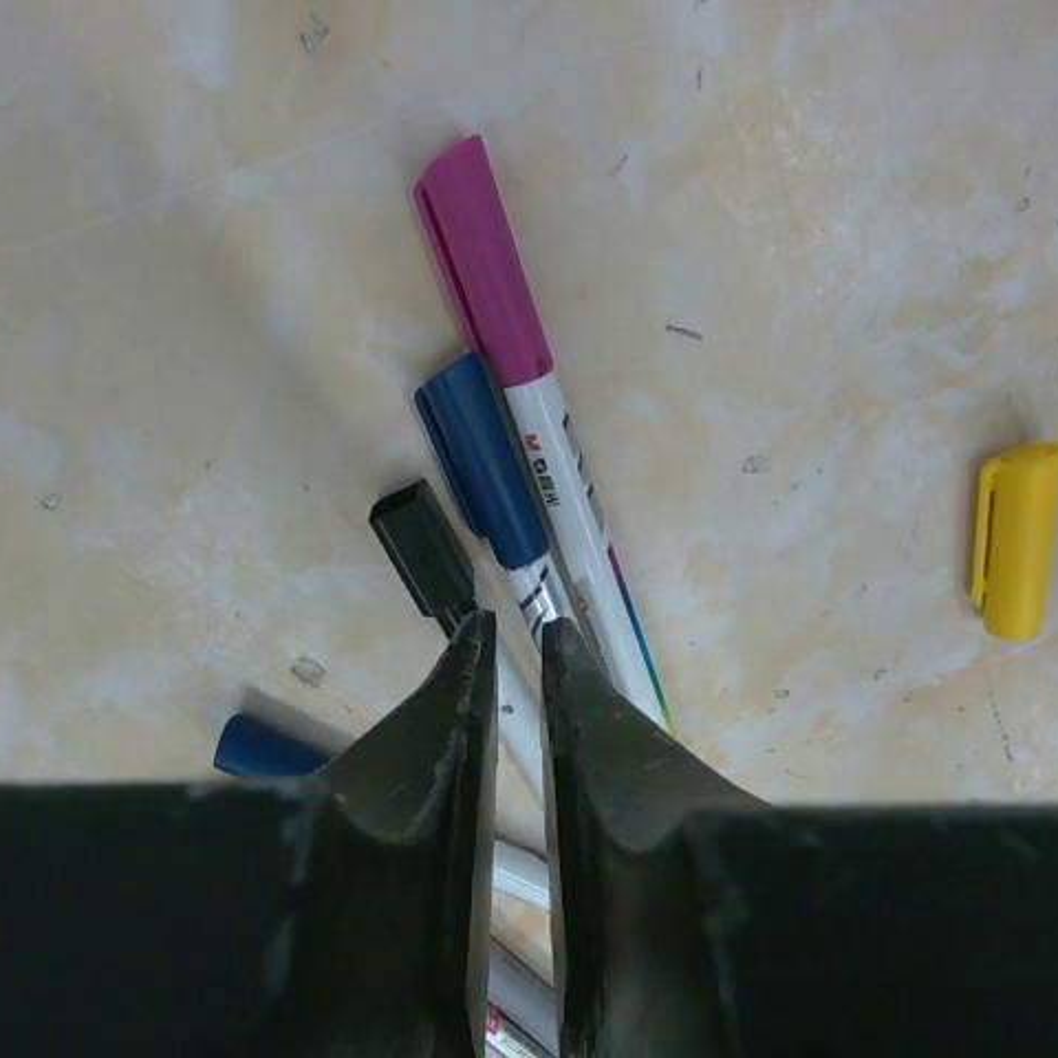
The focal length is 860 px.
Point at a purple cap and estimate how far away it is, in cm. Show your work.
Position in the image: (455, 192)
Edge pixels: (443, 152), (517, 385)
Apparent size = √((517 − 443)² + (385 − 152)²) = 244 px
Physical size ≈ 4.1 cm
Distance from the camera = focal length × physical size / apparent size = 860 × 4.1 / 244 = 14.5 cm
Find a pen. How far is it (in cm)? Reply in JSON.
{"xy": [470, 439], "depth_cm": 15.9}
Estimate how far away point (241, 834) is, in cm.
3.4
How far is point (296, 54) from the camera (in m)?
0.145
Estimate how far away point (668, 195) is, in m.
0.156
